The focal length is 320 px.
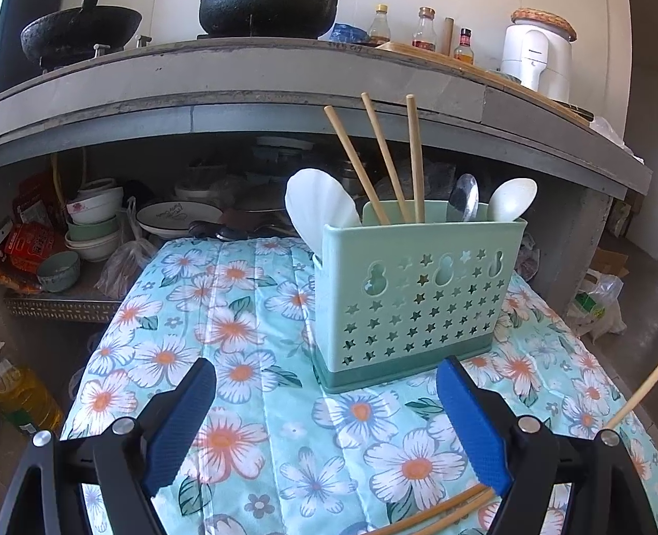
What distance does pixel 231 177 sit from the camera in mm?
746

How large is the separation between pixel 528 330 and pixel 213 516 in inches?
14.68

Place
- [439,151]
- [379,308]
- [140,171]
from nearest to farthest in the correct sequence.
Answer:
[379,308]
[439,151]
[140,171]

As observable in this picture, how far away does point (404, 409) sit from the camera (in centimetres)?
22.3

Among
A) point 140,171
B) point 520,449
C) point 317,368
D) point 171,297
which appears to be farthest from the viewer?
point 140,171

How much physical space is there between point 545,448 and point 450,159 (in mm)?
682

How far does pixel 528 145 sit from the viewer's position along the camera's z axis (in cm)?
40.3

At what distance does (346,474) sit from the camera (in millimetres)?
179

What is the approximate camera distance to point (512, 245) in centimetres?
24.2

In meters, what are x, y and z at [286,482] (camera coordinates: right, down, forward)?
(-0.027, 0.139, 0.170)

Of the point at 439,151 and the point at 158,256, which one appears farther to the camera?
the point at 439,151

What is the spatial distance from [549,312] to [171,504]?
488mm

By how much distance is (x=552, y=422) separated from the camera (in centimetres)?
21.0

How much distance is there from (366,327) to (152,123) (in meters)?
0.362

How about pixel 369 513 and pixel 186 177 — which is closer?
pixel 369 513

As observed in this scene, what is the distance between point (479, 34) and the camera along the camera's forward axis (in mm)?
737

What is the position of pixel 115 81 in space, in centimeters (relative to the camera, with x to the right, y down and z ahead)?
(-24.8, -22.1, 26.1)

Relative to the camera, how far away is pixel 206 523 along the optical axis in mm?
131

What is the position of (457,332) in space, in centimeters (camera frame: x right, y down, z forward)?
(12.0, 6.0, 27.5)

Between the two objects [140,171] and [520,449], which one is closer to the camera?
[520,449]

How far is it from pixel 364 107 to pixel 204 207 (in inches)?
19.63

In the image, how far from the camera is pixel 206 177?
0.739 m

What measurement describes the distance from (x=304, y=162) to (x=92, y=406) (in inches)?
27.49
